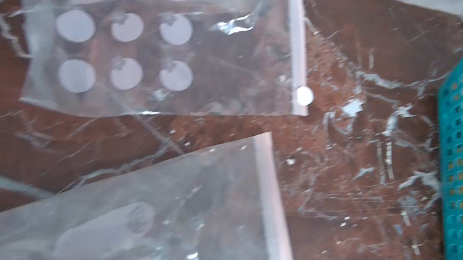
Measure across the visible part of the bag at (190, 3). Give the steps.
True size ~ 22.9 cm
Opposite edges: (23, 5), (302, 3)
Apparent size = sqrt((302 - 23)**2 + (5 - 3)**2) = 279 px
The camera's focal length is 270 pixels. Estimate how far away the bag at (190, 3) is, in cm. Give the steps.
Depth = focal length * true size / apparent size = 270 * 22.9 / 279 = 22.2 cm
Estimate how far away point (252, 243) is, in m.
0.213
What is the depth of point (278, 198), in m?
0.208
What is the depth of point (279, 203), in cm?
20.7
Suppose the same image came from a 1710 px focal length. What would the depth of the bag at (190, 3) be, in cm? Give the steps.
Depth = focal length * true size / apparent size = 1710 * 22.9 / 279 = 140.4 cm
